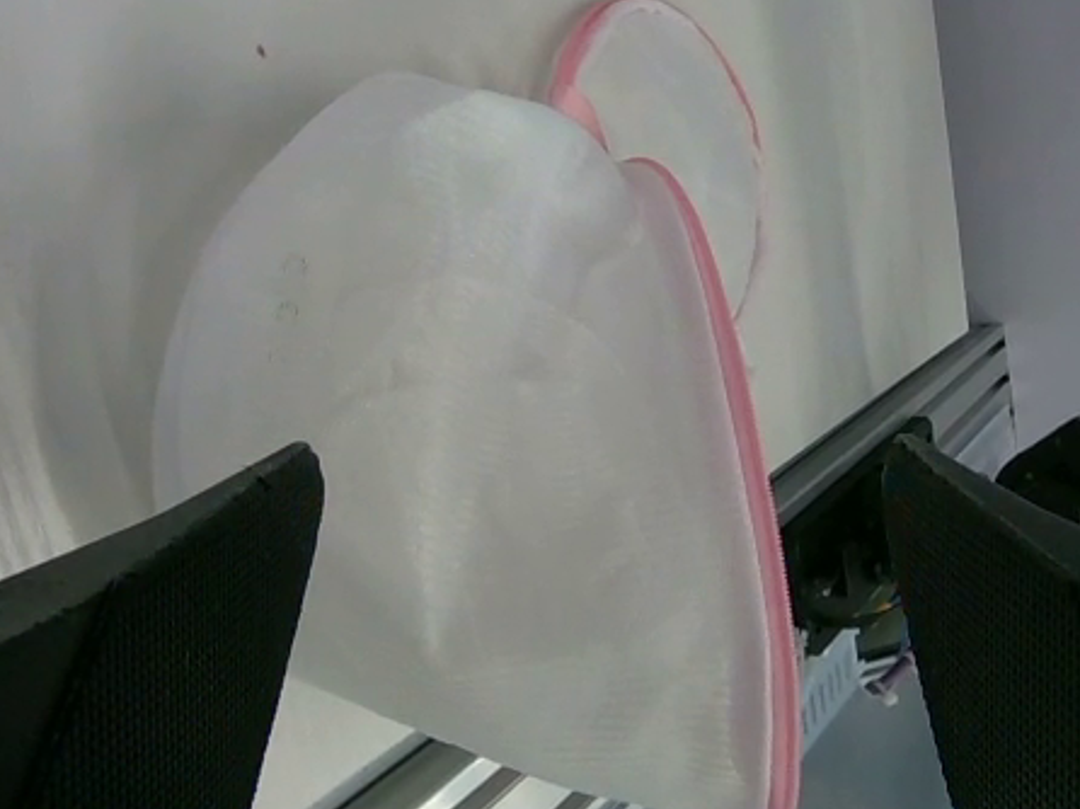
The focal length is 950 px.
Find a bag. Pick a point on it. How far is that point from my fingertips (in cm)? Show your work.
Where the fingertips would meet: at (593, 460), depth ≈ 14.9 cm
Bag: at (470, 483), depth ≈ 20.0 cm
Ahead = object depth - fingertip depth = 20.0 - 14.9 = 5.1 cm
Right of the fingertips ≈ -2.6 cm
Down from the fingertips ≈ 1.1 cm
Total distance = √(ahead² + right² + down²) = √(5.1² + (-2.6)² + 1.1²) = 5.8 cm
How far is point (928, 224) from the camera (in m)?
0.66
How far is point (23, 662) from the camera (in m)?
0.07
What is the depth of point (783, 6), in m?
0.49
